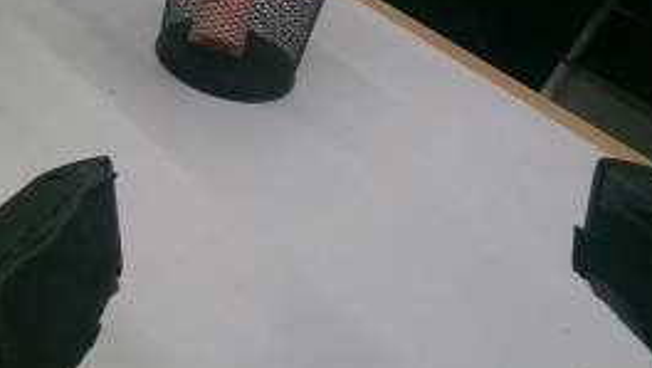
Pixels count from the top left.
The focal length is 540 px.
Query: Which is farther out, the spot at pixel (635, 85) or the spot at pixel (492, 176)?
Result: The spot at pixel (635, 85), it's more distant.
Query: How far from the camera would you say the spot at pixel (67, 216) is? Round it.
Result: About 0.07 m.
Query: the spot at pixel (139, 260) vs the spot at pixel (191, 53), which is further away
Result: I'd go with the spot at pixel (191, 53).
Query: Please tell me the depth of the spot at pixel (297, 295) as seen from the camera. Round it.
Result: It's about 0.20 m away.
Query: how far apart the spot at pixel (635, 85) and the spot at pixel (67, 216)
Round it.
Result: Looks like 1.82 m.
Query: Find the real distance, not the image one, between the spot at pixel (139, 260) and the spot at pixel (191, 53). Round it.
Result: 0.13 m or so.
